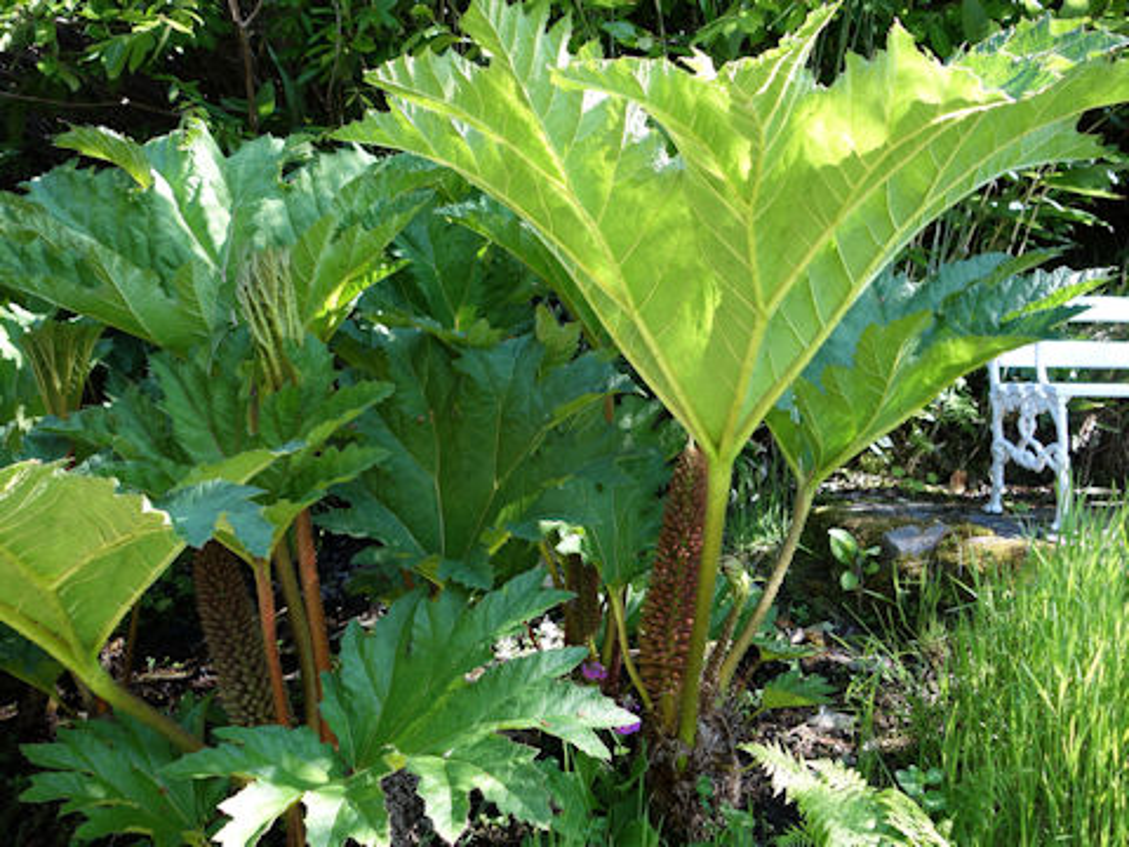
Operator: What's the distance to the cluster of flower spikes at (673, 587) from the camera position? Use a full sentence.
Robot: From the lens, the cluster of flower spikes at (673, 587) is about 2.71m away.
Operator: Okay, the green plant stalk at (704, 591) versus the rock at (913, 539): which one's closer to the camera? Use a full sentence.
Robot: Of the green plant stalk at (704, 591) and the rock at (913, 539), nearest the camera position is the green plant stalk.
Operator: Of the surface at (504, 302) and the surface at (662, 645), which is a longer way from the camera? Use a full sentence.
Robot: Measured from the camera, the farther of the surface at (504, 302) and the surface at (662, 645) is the surface at (504, 302).
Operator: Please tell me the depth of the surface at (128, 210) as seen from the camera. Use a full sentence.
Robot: The range from the camera to the surface at (128, 210) is 2.78m.
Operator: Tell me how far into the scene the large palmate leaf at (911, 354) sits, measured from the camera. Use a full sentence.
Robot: The large palmate leaf at (911, 354) has a depth from the camera of 2.65m.
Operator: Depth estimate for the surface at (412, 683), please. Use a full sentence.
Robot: Looking through the camera, the surface at (412, 683) is about 2.52m away.
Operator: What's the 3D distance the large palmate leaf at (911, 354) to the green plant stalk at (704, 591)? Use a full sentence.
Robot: The distance separating the large palmate leaf at (911, 354) and the green plant stalk at (704, 591) is roughly 0.61m.
